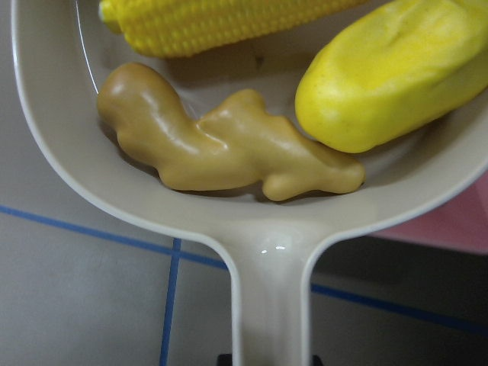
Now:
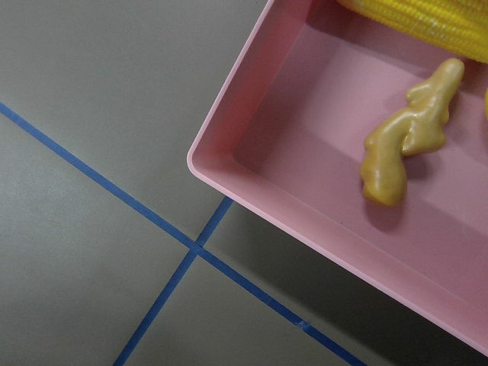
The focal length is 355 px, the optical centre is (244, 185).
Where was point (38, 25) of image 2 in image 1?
out of view
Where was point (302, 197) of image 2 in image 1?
hidden
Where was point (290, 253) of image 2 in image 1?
hidden
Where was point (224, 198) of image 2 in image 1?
hidden
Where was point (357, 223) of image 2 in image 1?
hidden
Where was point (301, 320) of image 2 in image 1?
hidden
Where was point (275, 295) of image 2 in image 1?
hidden
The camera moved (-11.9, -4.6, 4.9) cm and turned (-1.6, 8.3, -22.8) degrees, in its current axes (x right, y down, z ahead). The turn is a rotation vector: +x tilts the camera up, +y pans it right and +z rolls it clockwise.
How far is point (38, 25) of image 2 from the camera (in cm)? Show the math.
Match in image 1: out of view, so can't triangulate
Estimated depth ≈ 37.9 cm
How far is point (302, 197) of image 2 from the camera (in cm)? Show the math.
Match in image 1: hidden, so can't triangulate
Estimated depth ≈ 34.5 cm
